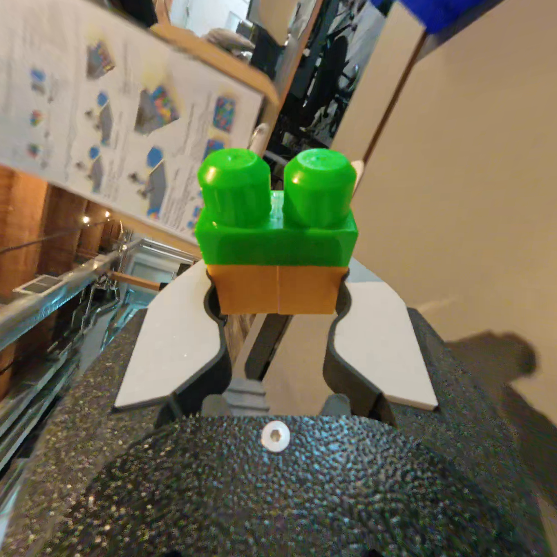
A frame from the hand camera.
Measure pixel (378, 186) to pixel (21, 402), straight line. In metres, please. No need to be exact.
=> Looks like 6.51 metres.
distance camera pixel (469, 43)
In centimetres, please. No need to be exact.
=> Around 26 centimetres.
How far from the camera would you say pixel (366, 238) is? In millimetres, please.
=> That's 315 millimetres.
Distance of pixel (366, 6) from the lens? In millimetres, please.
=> Somewhere near 2719 millimetres.
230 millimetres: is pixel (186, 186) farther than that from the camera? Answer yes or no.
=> yes
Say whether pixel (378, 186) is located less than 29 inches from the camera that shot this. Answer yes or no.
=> yes
